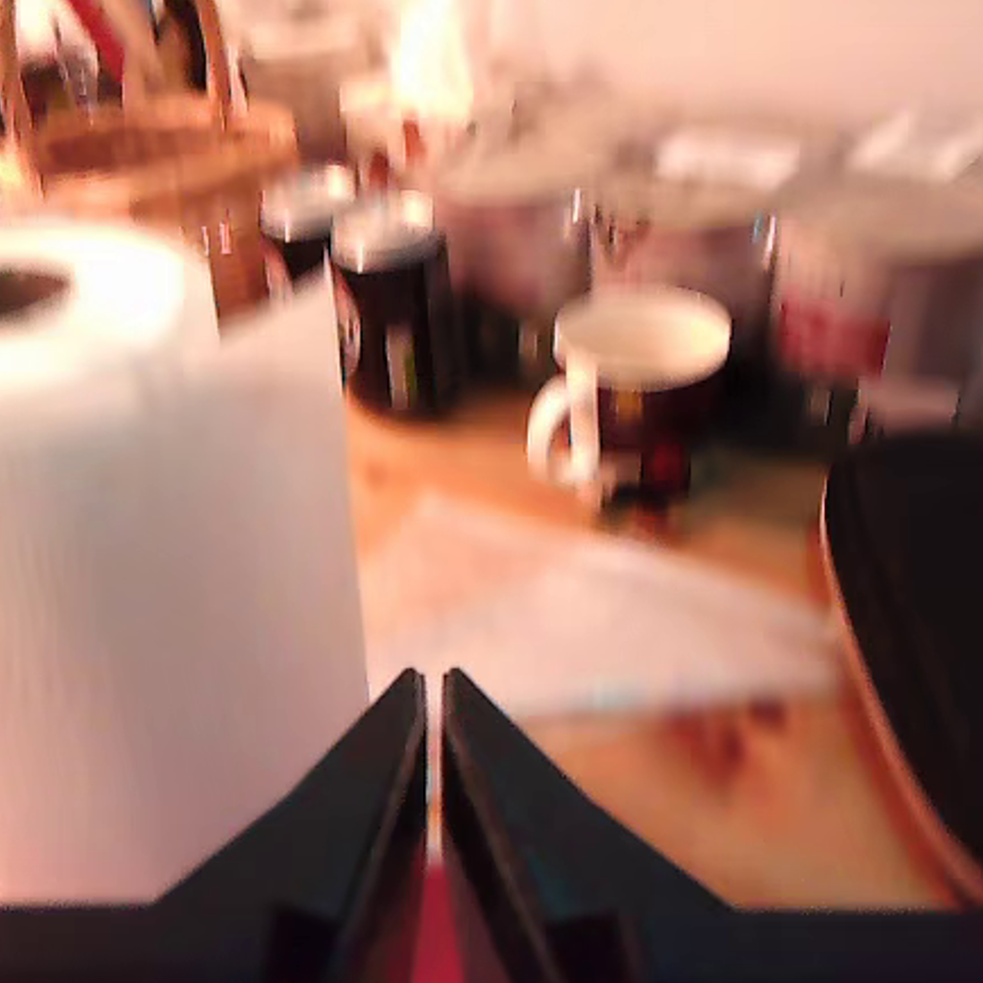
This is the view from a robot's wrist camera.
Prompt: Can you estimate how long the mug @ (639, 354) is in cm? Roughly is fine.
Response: around 11 cm

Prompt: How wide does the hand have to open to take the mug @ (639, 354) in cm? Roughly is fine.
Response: around 7 cm

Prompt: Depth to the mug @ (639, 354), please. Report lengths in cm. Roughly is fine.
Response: around 53 cm

